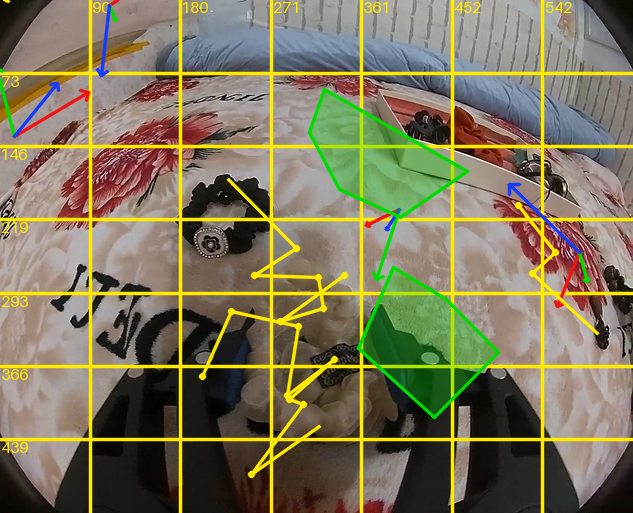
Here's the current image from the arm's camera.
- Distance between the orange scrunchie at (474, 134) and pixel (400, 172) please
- around 14.7 centimetres
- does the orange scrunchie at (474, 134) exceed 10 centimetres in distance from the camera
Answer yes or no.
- yes
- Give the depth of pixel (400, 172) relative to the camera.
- around 21.9 centimetres
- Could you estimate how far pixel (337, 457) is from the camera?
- around 8.0 centimetres
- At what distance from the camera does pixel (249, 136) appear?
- around 26.0 centimetres
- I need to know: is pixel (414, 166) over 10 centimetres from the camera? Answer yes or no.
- yes
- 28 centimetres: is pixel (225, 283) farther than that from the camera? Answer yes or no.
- no
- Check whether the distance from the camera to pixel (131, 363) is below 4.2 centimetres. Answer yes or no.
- no
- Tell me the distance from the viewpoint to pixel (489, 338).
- around 11.9 centimetres
